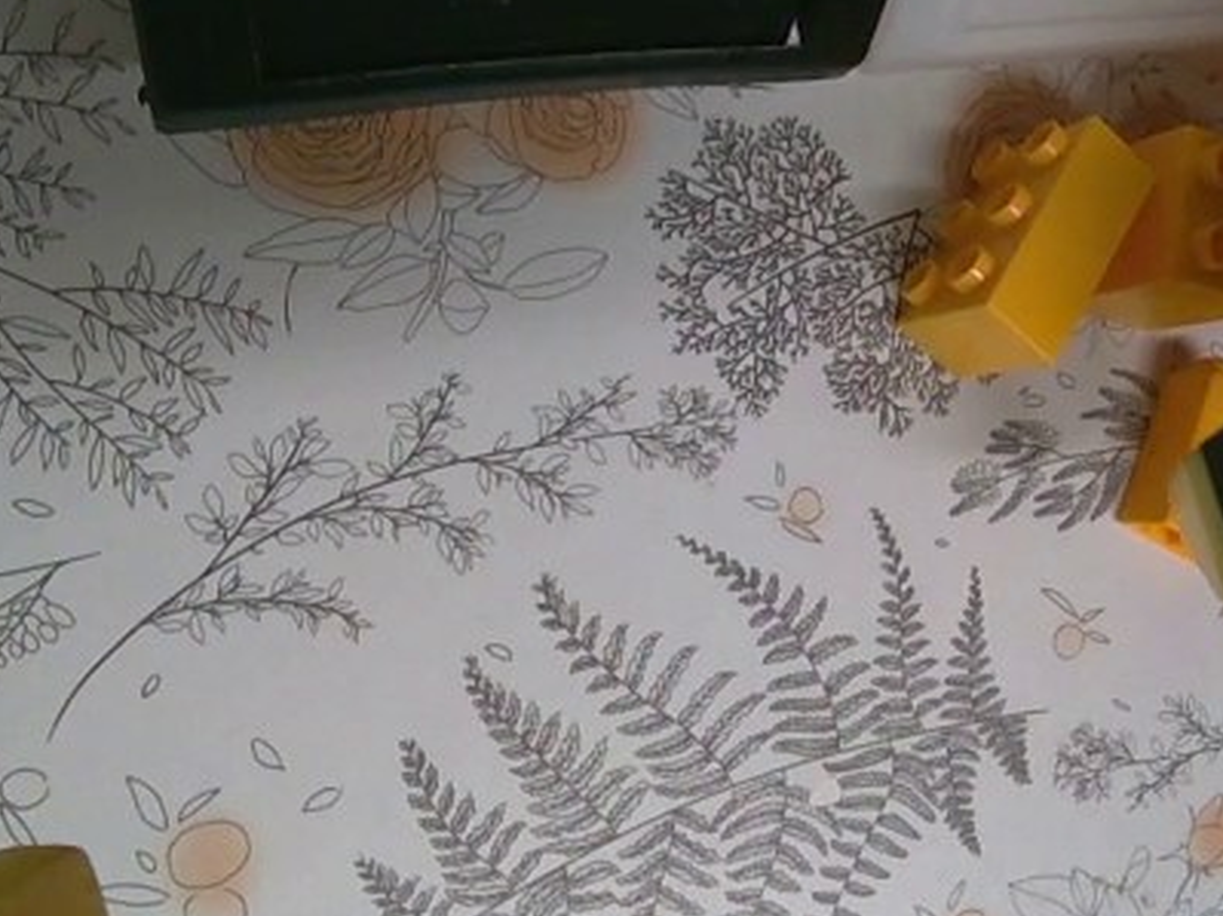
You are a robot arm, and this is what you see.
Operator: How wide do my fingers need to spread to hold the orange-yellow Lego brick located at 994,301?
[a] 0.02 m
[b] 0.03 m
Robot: [b] 0.03 m
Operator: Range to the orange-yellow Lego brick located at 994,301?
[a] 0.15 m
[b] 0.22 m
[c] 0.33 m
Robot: [b] 0.22 m
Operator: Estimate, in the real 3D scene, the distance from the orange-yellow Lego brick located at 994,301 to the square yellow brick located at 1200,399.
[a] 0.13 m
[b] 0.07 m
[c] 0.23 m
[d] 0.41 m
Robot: [b] 0.07 m
